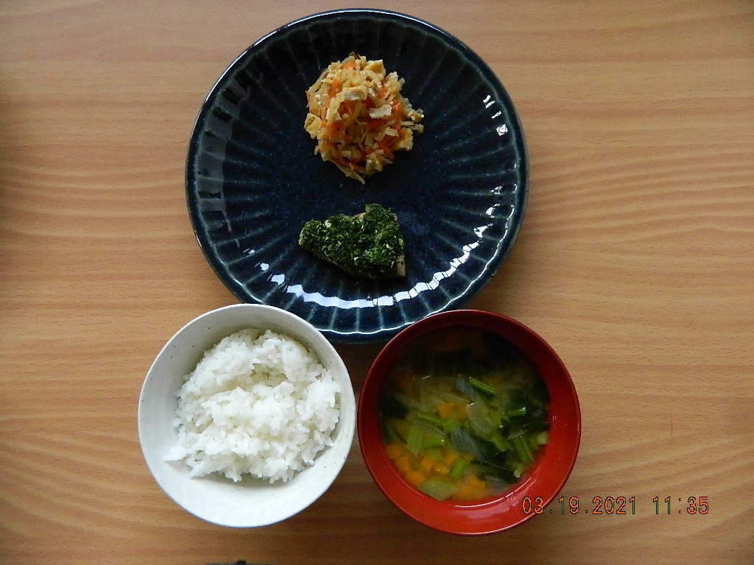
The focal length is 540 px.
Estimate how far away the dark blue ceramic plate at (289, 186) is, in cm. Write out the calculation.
Endpoints: (185, 178), (529, 178)
Real size ≈ 22.7 cm
Size in the image = 529 - 185 = 344 px
Depth = focal length * real size / size in the image = 540 * 22.7 / 344 = 35.6 cm
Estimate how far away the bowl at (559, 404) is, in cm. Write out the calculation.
Endpoints: (356, 422), (582, 422)
Real size ≈ 13.4 cm
Size in the image = 582 - 356 = 226 px
Depth = focal length * real size / size in the image = 540 * 13.4 / 226 = 32.0 cm
